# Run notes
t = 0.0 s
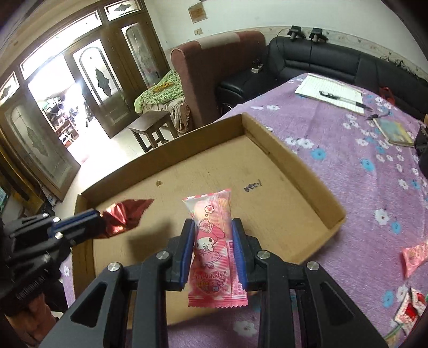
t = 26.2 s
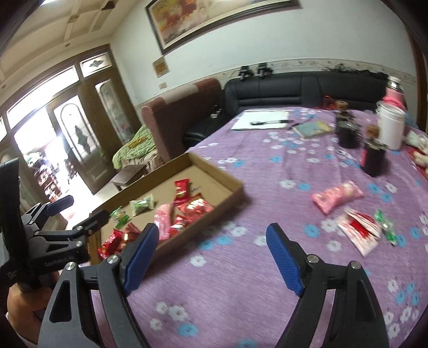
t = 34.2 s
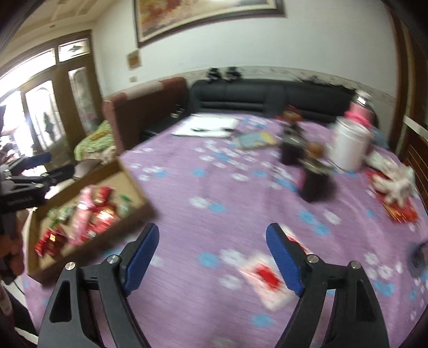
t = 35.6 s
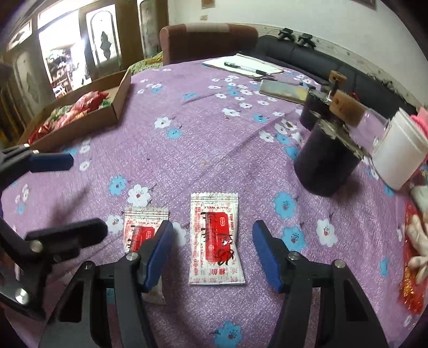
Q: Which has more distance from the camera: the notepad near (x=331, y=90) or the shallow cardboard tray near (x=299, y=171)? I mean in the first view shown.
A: notepad
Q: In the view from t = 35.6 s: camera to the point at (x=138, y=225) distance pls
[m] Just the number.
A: 0.119
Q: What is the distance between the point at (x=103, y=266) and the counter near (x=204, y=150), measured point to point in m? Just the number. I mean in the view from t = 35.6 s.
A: 0.142
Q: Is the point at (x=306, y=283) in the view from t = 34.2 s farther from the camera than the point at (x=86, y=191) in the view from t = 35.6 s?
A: No.
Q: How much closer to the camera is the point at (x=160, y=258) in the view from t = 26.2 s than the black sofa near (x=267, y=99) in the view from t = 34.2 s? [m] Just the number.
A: 0.970
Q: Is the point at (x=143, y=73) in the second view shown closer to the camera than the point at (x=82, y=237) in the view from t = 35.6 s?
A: No.
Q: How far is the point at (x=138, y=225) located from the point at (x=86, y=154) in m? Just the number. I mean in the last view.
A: 0.150
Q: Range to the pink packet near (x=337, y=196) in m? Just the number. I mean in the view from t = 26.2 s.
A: 0.200
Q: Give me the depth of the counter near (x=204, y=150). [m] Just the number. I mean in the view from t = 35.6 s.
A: 0.174
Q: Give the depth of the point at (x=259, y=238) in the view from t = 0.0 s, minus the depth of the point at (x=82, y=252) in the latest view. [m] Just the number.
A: 0.050
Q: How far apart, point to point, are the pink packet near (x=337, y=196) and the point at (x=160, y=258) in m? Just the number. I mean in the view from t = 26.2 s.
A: 0.290
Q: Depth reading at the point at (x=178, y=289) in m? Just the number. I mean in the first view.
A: 0.064
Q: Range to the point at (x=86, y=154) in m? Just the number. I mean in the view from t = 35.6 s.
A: 0.178
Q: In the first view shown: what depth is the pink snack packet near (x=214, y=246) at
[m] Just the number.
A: 0.104
